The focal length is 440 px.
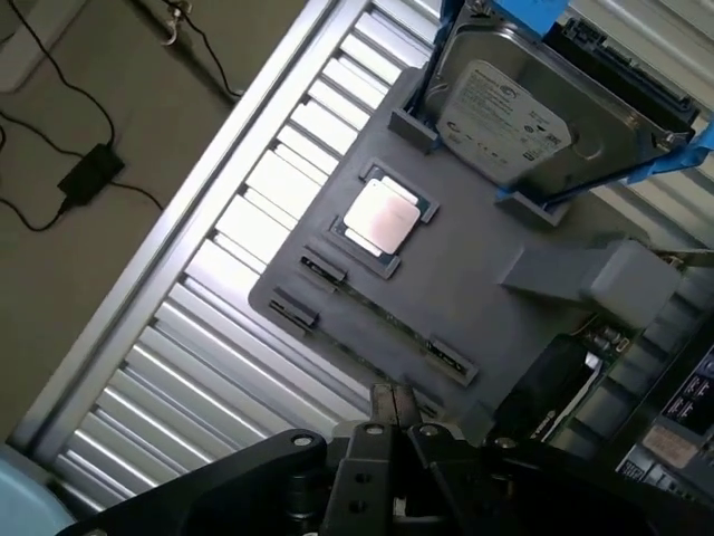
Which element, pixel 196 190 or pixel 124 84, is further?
pixel 124 84

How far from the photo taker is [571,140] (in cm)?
19.9

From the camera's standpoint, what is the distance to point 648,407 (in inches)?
12.03

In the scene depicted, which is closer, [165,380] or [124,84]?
[165,380]

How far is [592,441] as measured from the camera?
12.77 inches

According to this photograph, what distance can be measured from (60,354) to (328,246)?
3.977 ft

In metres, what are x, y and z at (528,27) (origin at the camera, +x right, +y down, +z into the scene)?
(0.062, -0.088, 0.155)

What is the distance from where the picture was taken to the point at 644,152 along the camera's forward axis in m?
0.179

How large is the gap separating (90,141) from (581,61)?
4.290ft

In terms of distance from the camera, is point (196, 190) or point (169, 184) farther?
point (169, 184)

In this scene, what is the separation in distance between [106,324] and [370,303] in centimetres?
19.6

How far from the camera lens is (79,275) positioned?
1.184m

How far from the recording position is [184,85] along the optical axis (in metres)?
1.150

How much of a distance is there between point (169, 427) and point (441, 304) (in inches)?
8.75

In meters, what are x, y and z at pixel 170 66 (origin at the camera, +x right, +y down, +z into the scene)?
(-0.491, -0.546, 1.150)

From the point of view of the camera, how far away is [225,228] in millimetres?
321

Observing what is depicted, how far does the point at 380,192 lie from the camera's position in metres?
0.298
